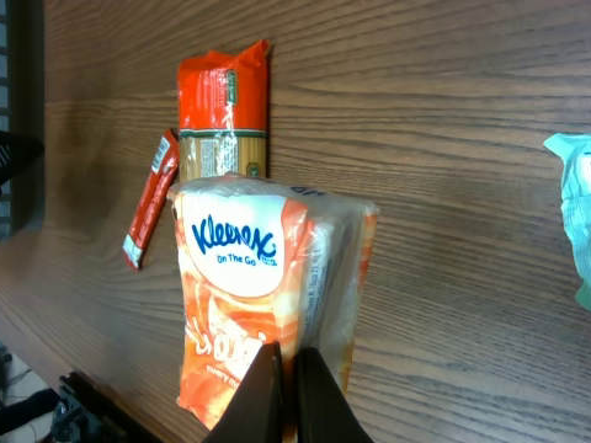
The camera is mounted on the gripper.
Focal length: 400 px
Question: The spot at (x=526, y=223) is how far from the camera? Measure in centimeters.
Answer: 20.4 cm

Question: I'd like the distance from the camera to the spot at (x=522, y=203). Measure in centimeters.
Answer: 20.5 cm

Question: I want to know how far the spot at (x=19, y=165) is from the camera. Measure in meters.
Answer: 0.354 m

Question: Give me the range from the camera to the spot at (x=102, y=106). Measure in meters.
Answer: 0.444 m

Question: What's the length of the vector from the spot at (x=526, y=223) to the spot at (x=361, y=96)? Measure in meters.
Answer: 0.122 m

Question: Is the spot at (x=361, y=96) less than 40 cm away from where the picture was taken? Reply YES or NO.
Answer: YES

